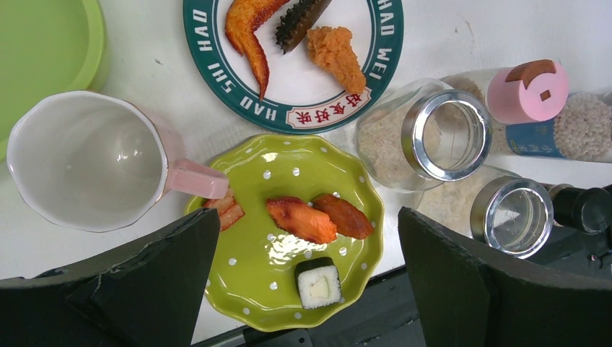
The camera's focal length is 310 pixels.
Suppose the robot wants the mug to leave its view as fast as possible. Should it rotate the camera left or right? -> right
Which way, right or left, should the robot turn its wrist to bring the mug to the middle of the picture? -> left
